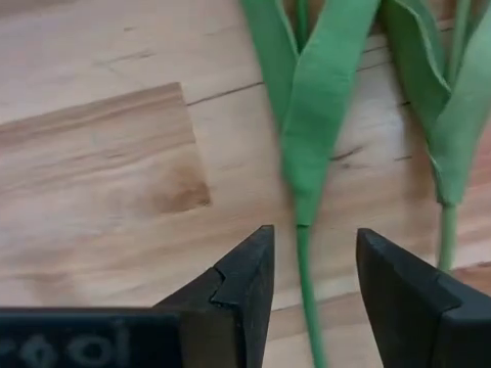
**How far are the fingers' ends from the thin green tulip stem at (308,297)? Round it. Tell me briefly.**
3 cm from the fingertips.

